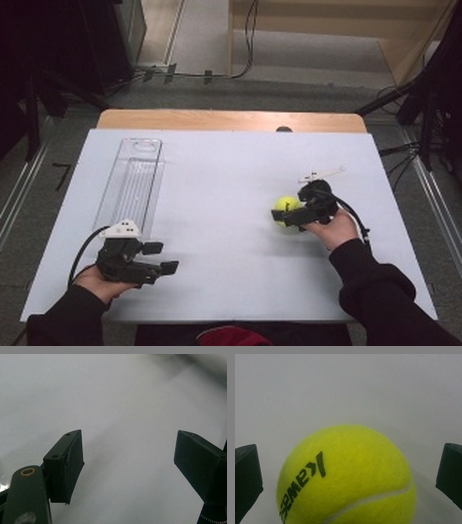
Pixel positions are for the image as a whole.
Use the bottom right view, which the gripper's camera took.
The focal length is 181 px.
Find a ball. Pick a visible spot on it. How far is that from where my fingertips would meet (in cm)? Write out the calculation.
Where the fingertips would meet: pixel (350, 467), depth ≈ 11.2 cm
Ball: pixel (346, 489), depth ≈ 6.2 cm
Ahead = object depth − fingertip depth = 6.2 − 11.2 = -5.0 cm
Right of the fingertips ≈ -0.5 cm
Down from the fingertips ≈ 0.4 cm
Total distance = √(ahead² + right² + down²) = √((-5.0)² + (-0.5)² + 0.4²) = 5.0 cm
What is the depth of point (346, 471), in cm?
6.3
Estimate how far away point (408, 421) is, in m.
0.133
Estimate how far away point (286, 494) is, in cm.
7.1
